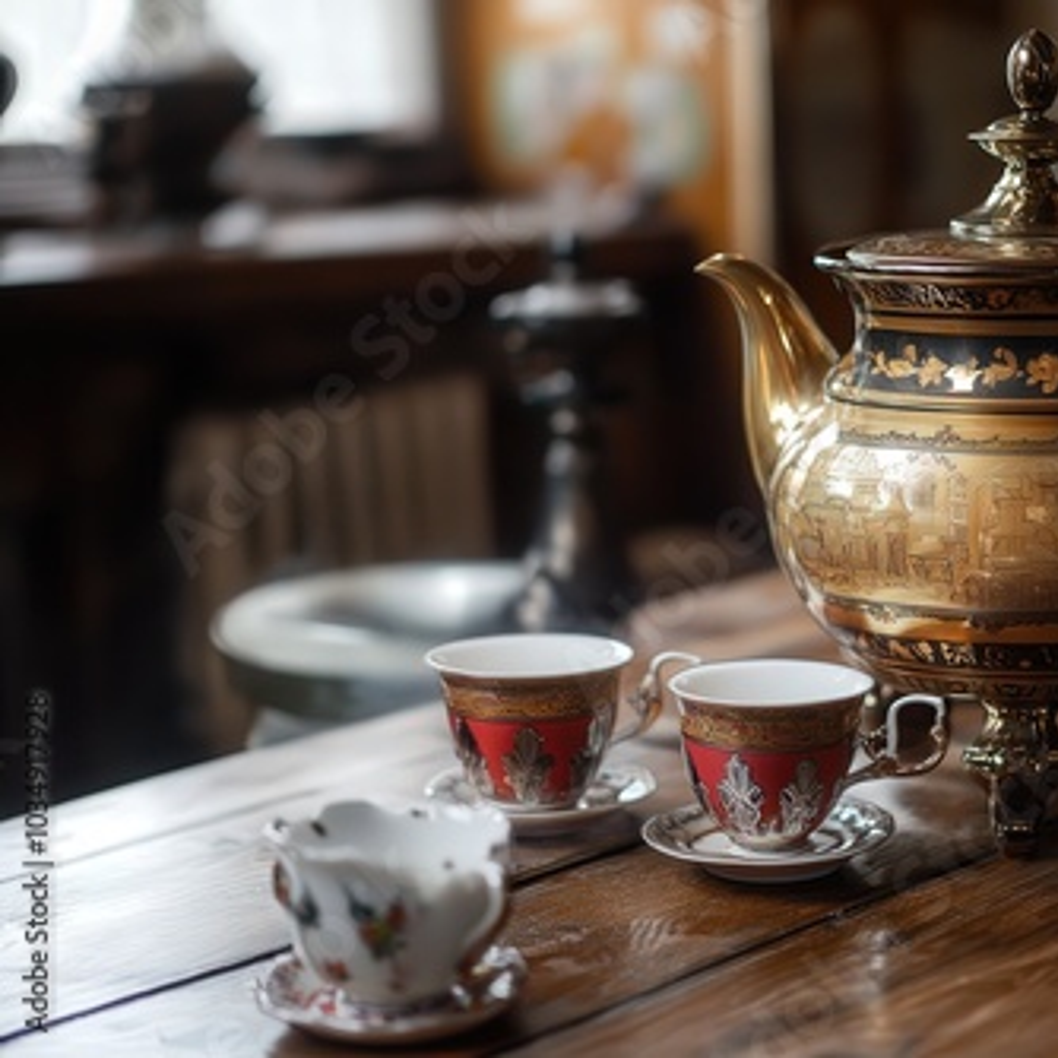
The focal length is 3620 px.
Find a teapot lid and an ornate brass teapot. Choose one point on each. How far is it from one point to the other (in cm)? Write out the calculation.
Teapot lid: pixel (1024, 201), depth ≈ 133.9 cm
Ornate brass teapot: pixel (1031, 457), depth ≈ 128.9 cm
Offset in the image plane ≈ 9.6 cm
Depth offset = 133.9 - 128.9 = 5.0 cm
Straight-line distance = sqrt(offset in the image plane^2 + depth offset^2) = sqrt(9.6^2 + 5.0^2) = 10.8 cm
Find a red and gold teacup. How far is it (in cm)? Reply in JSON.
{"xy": [783, 742], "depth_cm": 127.0}
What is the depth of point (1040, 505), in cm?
128.3
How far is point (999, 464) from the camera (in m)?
1.290
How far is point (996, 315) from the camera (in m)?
1.305
